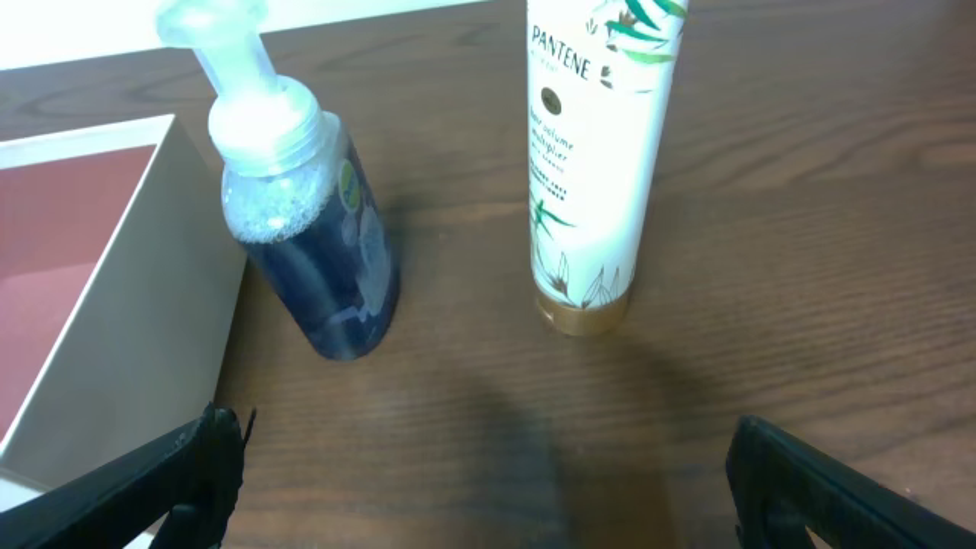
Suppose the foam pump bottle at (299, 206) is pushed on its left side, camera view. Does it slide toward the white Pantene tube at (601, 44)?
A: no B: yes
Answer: B
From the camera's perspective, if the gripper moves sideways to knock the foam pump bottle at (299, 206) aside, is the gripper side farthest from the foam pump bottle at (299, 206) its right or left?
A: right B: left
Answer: A
